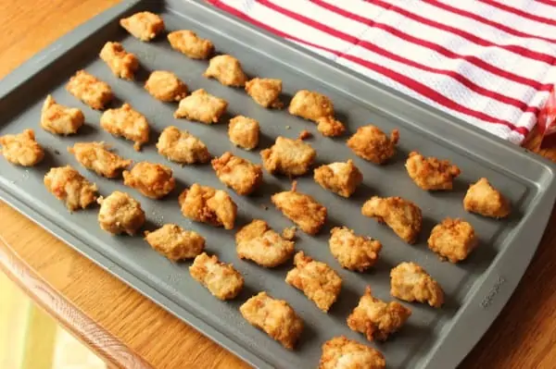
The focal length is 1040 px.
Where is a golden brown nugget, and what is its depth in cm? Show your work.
Position in the image: (273, 318)
Endpoints: (246, 301), (298, 336)
Size in pixels = √((298 - 246)² + (336 - 301)²) = 63 px
Actual size ≈ 3.9 cm
Depth = focal length · actual size / size in pixels = 1040 · 3.9 / 63 = 64.4 cm
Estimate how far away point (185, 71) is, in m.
0.818
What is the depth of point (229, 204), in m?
0.708
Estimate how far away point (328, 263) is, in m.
0.691
